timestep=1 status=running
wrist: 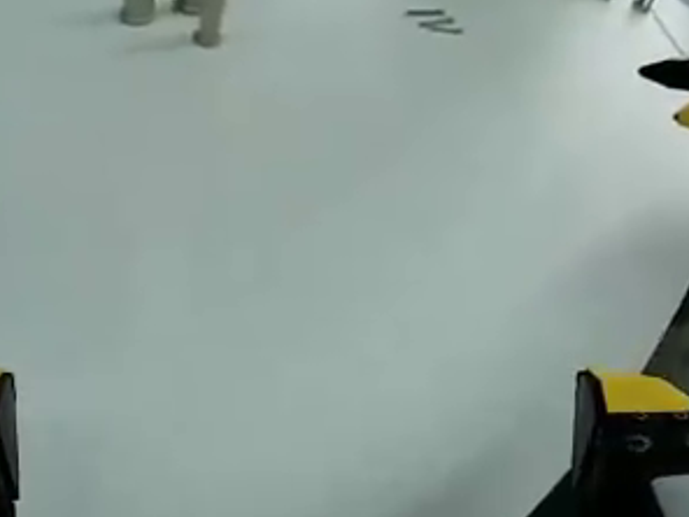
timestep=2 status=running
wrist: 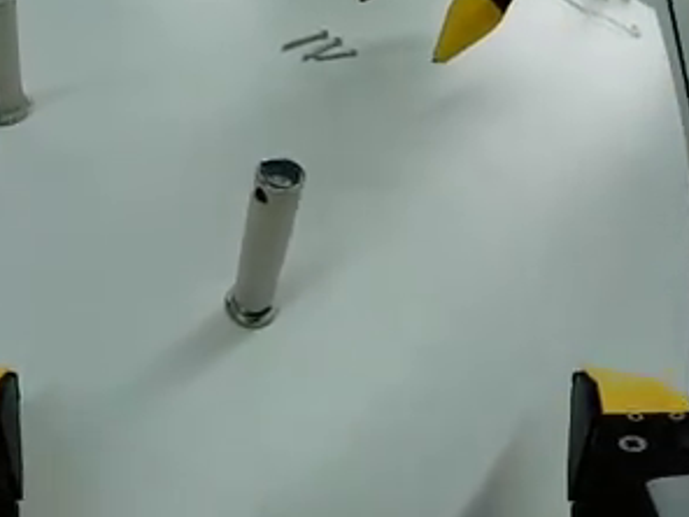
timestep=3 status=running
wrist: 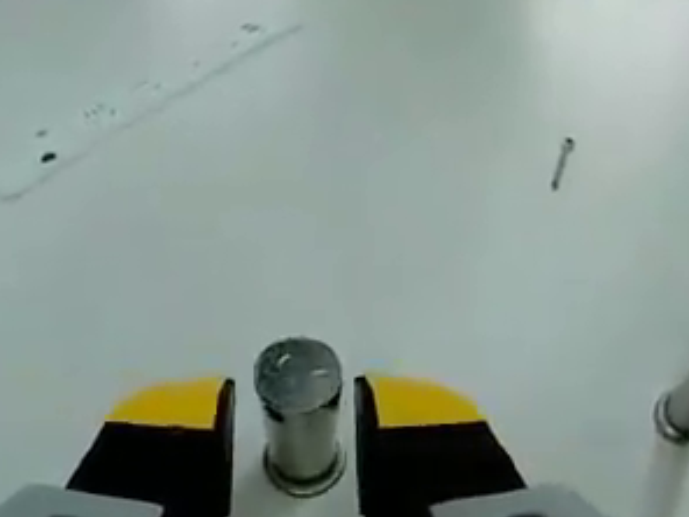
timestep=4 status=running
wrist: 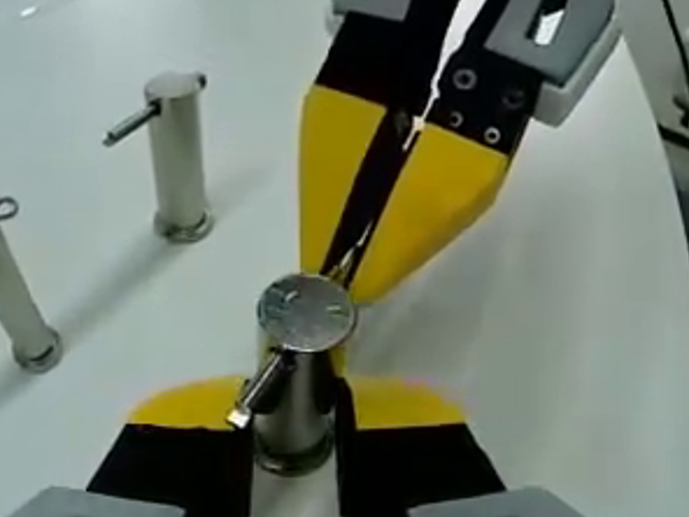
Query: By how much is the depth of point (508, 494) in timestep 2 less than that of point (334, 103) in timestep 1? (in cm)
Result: 13.2 centimetres
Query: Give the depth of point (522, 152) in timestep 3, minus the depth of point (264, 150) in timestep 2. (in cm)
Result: 4.0 centimetres
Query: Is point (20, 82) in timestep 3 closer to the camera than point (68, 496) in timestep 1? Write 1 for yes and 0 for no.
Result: 0
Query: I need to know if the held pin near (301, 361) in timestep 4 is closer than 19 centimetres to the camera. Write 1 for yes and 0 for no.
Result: 1
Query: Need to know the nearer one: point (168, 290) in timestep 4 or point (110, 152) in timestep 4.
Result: Point (168, 290) in timestep 4
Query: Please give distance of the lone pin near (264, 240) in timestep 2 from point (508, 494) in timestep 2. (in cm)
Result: 11.9 centimetres
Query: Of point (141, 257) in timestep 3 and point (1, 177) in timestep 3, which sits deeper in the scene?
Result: Point (1, 177) in timestep 3
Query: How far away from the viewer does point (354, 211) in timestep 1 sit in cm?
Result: 24.0 centimetres
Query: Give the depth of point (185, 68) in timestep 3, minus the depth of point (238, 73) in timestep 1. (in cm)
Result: 7.5 centimetres
